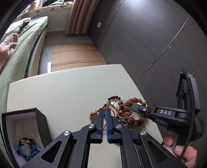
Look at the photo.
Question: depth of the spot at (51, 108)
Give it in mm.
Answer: The depth is 149 mm.

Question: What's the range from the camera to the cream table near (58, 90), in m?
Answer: I'd estimate 0.176 m.

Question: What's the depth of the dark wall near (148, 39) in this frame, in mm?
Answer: Approximately 444 mm.

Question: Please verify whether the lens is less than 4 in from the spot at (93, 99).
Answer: No.

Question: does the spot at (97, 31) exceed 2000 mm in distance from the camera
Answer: No.

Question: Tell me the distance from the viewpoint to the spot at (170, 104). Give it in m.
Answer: Approximately 0.418 m.

